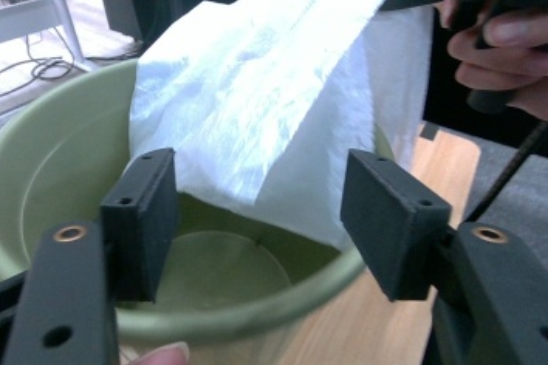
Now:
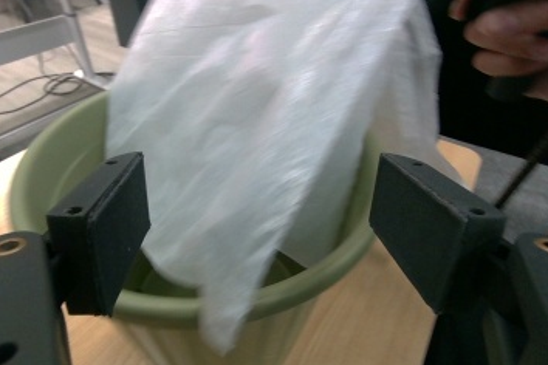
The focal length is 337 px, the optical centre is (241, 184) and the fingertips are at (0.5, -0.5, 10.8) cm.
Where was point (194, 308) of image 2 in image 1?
[191, 323]
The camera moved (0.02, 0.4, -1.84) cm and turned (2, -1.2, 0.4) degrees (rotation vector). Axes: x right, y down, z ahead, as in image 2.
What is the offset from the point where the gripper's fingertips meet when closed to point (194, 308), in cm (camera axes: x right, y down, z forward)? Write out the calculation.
In image 1: (191, 323)
Lens distortion: small
Without the rotation = (191, 323) rotated by (-2, 1.2, -0.4) degrees = (199, 337)
Disparity in y = 337 - 308 = 29 px
Pixels from centre = 337 - 184 = 153 px
Depth = (focal length * move down - pixels from centre * move ahead) / disparity = (337 * 0.4 - 153 * (-1.84)) / 29 = (134.8 - (-281.52)) / 29 = 416.32 / 29 = 14.4 cm
Right of the camera = (x - centre x) * depth / focal length = (194 - 241) * 14.4 / 337 = -2.0 cm
Down from the camera = (y - centre y) * depth / focal length = (308 - 184) * 14.4 / 337 = 5.3 cm
Offset = (right, down, depth) - fingertips = (-2.0, 5.3, 14.4) - (0.5, -0.5, 10.8) = (-2.5, 5.8, 3.6) cm
Is that point where the fingertips would close? no
